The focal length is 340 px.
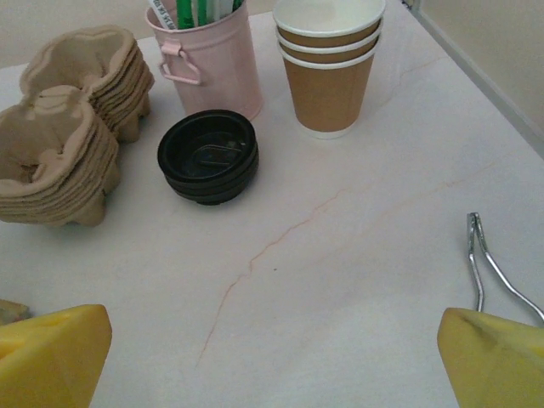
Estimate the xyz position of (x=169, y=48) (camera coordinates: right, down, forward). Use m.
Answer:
(-0.087, -0.135, 0.287)

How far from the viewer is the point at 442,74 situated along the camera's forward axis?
1.239 feet

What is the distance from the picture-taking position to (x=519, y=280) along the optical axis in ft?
0.776

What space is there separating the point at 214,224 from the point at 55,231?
157 millimetres

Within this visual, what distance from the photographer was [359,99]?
1.009 ft

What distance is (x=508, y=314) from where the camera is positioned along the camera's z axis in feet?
0.735

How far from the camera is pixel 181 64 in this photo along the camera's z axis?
30.0cm

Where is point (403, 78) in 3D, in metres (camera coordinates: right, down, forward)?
(0.153, -0.144, 0.382)

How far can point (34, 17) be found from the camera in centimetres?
50.1

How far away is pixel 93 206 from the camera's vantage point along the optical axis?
29.1 centimetres

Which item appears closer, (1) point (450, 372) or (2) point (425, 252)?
(1) point (450, 372)

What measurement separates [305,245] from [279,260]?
0.025m

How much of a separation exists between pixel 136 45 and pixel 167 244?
0.675ft

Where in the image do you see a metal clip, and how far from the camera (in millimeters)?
[472, 232], 244 millimeters

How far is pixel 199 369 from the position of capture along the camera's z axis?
0.230 meters

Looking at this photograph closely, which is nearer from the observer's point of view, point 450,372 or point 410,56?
point 450,372

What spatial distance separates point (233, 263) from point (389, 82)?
27.3 cm
